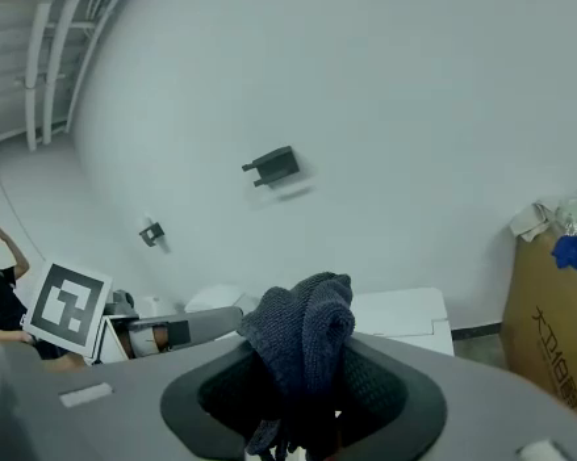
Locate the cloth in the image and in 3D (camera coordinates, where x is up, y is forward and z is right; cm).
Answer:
[302,331], at (-4.7, 8.6, 0.6)

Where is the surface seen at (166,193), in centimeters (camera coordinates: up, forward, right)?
(22.7, 113.1, -75.9)

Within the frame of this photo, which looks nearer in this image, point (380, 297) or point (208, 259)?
point (380, 297)

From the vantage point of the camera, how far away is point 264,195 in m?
0.842

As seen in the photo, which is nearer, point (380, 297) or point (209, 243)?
point (380, 297)

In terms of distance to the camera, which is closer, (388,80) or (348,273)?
(388,80)

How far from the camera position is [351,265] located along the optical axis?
0.827m

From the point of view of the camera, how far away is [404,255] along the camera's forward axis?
2.304 feet

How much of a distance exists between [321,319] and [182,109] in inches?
42.62

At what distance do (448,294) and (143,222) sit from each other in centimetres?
192.2

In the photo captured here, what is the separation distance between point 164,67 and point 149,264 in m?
1.714

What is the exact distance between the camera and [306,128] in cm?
63.7

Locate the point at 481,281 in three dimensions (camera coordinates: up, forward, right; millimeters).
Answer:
(-215, 593, 795)

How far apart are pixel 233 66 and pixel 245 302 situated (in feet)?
3.399

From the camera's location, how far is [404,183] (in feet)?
1.916

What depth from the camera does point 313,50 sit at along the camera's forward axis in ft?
1.648

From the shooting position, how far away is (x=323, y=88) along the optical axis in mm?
551

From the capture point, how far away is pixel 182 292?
1694 millimetres
